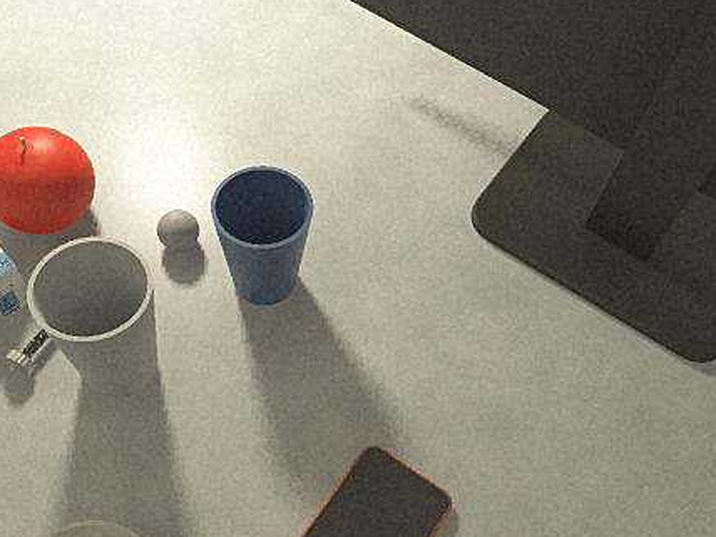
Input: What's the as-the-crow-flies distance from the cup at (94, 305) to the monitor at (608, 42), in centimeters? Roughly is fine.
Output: About 39 centimetres.
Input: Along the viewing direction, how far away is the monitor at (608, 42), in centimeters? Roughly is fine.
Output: About 55 centimetres.
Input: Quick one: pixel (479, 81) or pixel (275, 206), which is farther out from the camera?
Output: Pixel (479, 81).
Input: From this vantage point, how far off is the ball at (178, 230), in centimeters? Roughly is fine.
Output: About 60 centimetres.
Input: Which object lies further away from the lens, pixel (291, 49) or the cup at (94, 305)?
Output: Pixel (291, 49).
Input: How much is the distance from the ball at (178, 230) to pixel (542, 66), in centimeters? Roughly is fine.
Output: About 29 centimetres.
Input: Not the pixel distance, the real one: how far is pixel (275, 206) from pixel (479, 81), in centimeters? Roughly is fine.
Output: About 26 centimetres.
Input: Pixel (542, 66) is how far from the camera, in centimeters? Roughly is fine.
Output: About 60 centimetres.
